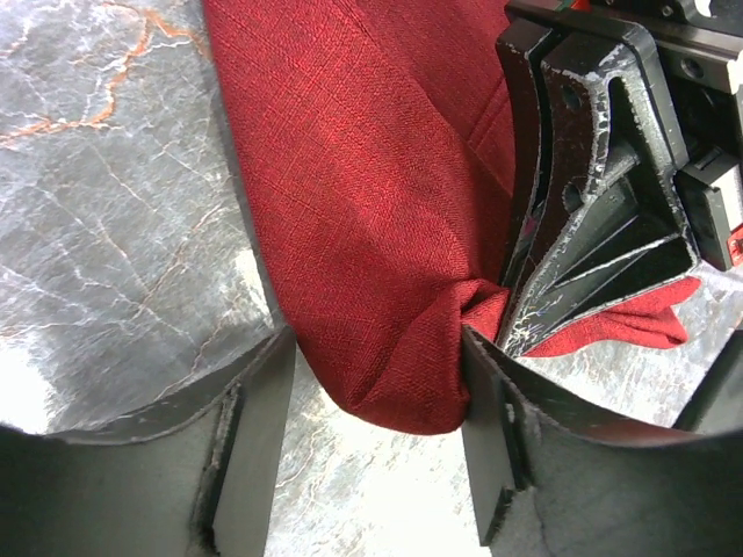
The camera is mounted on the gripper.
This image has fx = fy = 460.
Depth reading at the cloth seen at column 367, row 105, in cm? Answer in JSON.
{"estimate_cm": 16.5}
How far should you strafe to line up with the cloth, in cm? Answer in JSON. Count left as positive.
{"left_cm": 0.2}
